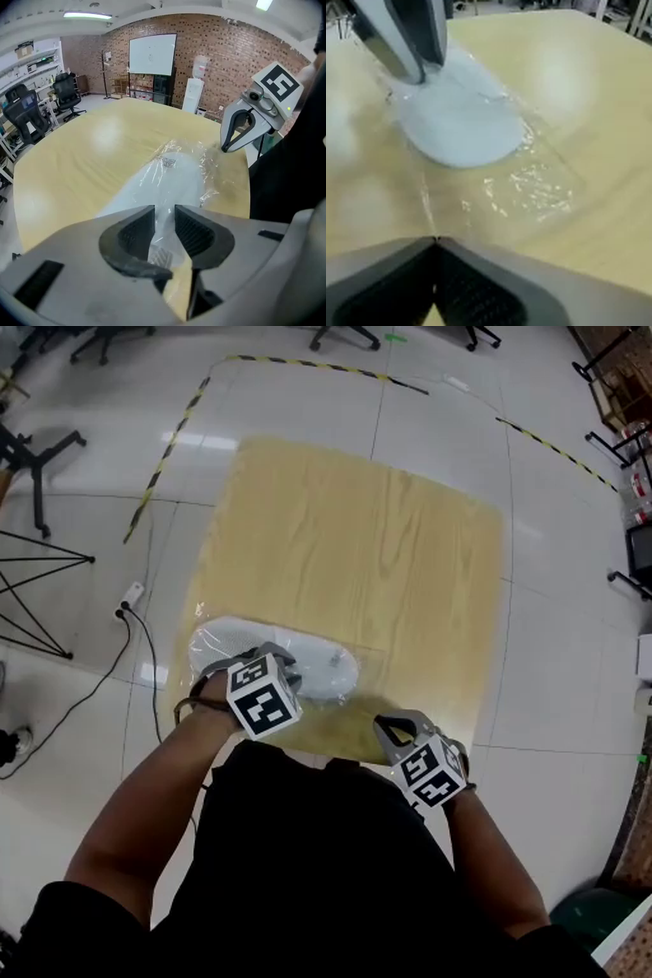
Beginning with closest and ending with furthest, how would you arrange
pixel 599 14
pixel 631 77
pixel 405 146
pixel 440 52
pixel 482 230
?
pixel 482 230 < pixel 405 146 < pixel 440 52 < pixel 631 77 < pixel 599 14

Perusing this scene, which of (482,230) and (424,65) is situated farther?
(424,65)

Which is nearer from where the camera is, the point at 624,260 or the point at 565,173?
the point at 624,260

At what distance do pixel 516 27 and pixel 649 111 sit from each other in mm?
269

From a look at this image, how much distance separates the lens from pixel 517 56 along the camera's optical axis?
0.312m

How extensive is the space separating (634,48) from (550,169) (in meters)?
0.371

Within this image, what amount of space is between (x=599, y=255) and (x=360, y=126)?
21.2 cm

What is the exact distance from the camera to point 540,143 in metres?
0.205

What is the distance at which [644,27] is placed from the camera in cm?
242.0

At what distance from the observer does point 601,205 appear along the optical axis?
0.572 ft

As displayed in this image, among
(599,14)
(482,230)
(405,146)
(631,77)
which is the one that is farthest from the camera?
(599,14)

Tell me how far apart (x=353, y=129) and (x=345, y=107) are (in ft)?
0.123

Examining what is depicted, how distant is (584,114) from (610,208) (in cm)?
11.0

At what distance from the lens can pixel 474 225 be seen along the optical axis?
15.0 cm

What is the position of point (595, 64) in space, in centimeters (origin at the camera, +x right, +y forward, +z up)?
(16.3, 32.4, 13.9)

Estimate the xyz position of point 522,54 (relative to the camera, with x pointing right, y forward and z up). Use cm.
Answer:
(5.2, 31.7, 15.2)

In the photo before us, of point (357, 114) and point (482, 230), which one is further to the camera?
point (357, 114)

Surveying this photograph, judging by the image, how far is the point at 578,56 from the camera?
1.096 feet

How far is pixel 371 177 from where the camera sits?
158 mm

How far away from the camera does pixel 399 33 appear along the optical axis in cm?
16.1

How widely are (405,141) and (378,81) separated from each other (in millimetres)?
106

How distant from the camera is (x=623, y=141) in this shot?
222mm

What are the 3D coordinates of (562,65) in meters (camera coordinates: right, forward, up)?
(0.107, 0.310, 0.131)
